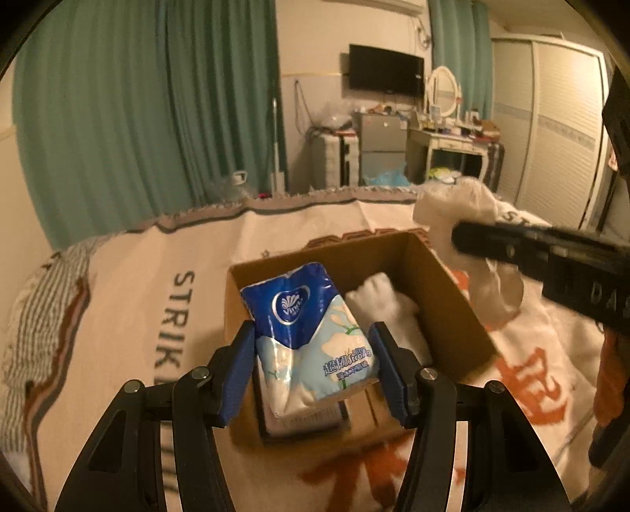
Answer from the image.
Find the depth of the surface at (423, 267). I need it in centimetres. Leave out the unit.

25.6

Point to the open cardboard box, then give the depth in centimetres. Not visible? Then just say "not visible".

(453, 299), 20.8 cm

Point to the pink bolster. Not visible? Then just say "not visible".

not visible

